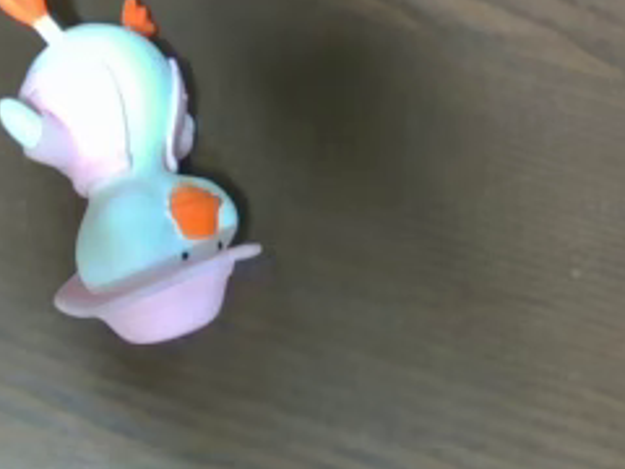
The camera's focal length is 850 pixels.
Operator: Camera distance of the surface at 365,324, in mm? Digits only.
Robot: 306
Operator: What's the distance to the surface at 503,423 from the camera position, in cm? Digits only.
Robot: 30.7
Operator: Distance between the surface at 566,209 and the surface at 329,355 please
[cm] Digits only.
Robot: 10.9
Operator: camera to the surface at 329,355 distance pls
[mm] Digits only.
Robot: 301
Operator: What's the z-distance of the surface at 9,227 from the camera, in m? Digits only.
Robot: 0.291
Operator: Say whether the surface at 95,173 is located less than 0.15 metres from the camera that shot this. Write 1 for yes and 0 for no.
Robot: 0
